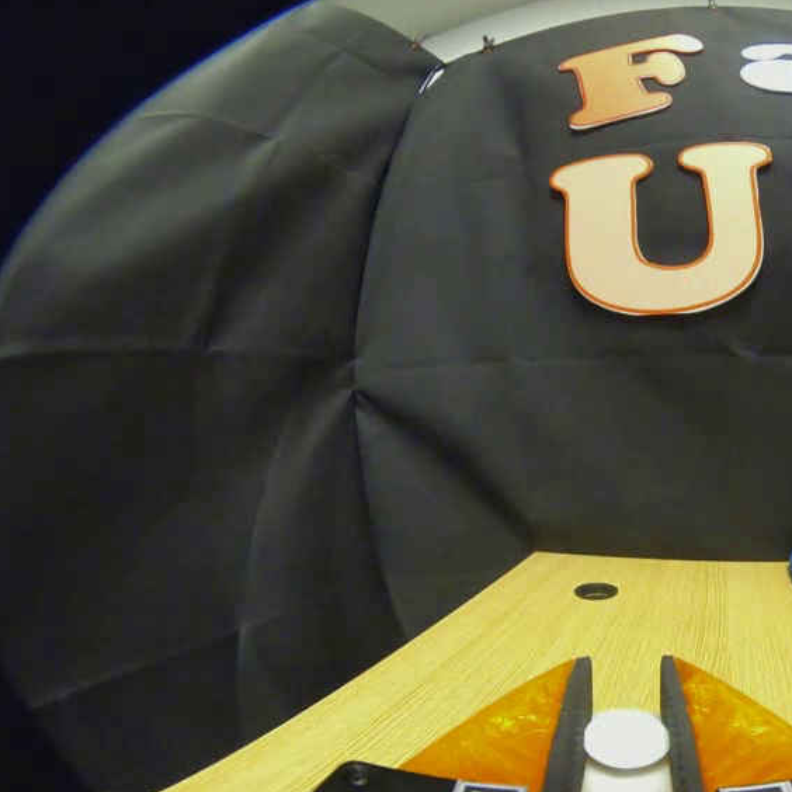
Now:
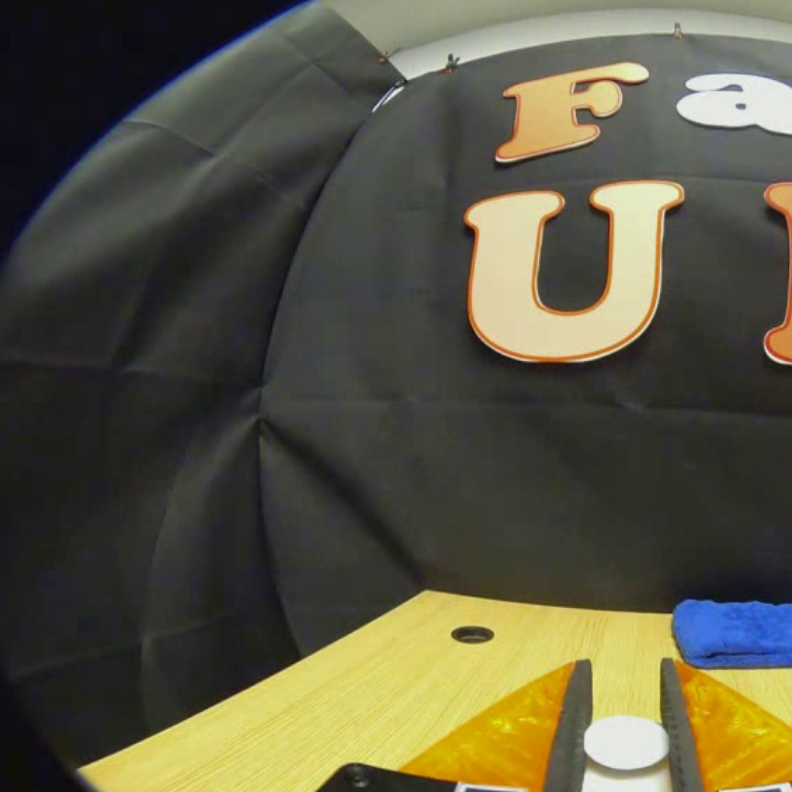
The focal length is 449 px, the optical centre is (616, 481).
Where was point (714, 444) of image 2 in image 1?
out of view
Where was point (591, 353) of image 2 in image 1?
[702, 303]
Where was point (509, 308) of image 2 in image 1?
[611, 265]
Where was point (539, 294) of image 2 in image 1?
[641, 250]
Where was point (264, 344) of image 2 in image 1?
[351, 318]
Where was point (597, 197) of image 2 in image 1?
[685, 158]
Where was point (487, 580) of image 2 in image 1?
[604, 536]
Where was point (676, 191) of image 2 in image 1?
[762, 151]
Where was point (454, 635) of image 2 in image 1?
[577, 593]
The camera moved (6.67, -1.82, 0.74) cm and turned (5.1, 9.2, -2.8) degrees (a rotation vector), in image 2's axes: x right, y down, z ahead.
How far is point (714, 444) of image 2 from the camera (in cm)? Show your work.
In image 1: out of view, so can't triangulate
Depth by eye ≈ 57.9 cm
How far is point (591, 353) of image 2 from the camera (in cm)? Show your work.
In image 1: (702, 303)
Lens distortion: too large to triangulate
Depth by eye ≈ 57.3 cm
